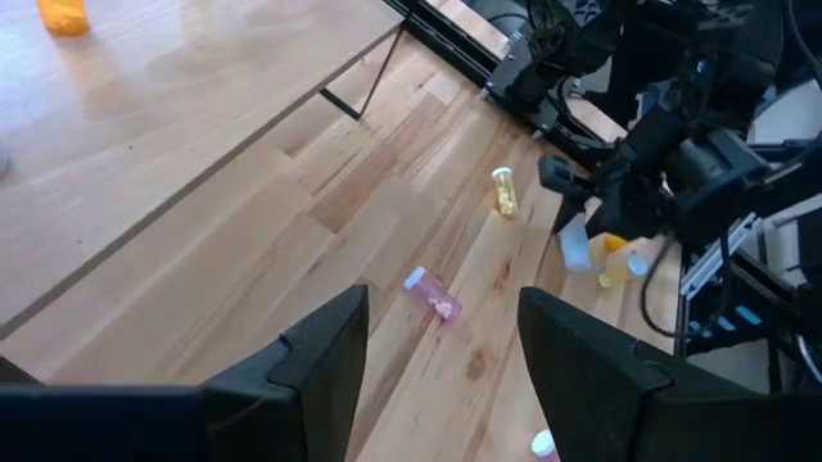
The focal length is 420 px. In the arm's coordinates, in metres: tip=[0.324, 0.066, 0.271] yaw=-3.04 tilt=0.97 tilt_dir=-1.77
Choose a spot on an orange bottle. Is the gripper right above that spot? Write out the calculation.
Orange bottle: pixel (67, 26)
Spot straight below the gripper: (287, 432)
Gap right in the picture: about -0.187 m
Gap up in the picture: about 0.200 m
Picture right, in the arm's axes = (cos(yaw), sin(yaw)) = (cos(-3.04), sin(-3.04)) = (-0.995, -0.101)
Picture up, in the arm's axes = (-sin(yaw), cos(yaw)) = (0.101, -0.995)
Move = gap right * picture right + gap up * picture up = -0.187 * (-0.995, -0.101) + 0.200 * (0.101, -0.995) = (0.206, -0.180) m
New position = tip + move = (0.324, 0.066) + (0.206, -0.180) = (0.530, -0.114) m
Length of the move = sqrt(0.206^2 + (-0.180)^2) = 0.274 m
Lined up (within 0.02 m)? 0.274 >= 0.02, so no
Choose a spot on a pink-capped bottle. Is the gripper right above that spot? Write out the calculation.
Pink-capped bottle: pixel (420, 284)
Spot straight below the gripper: (287, 432)
Gap right in the picture: about 0.112 m
Gap up in the picture: about 0.145 m
Picture right, in the arm's axes = (cos(yaw), sin(yaw)) = (cos(-3.04), sin(-3.04)) = (-0.995, -0.101)
Picture up, in the arm's axes = (-sin(yaw), cos(yaw)) = (0.101, -0.995)
Move = gap right * picture right + gap up * picture up = 0.112 * (-0.995, -0.101) + 0.145 * (0.101, -0.995) = (-0.097, -0.156) m
New position = tip + move = (0.324, 0.066) + (-0.097, -0.156) = (0.227, -0.090) m
Length of the move = sqrt((-0.097)^2 + (-0.156)^2) = 0.184 m
Lined up (within 0.02 m)? 0.184 >= 0.02, so no
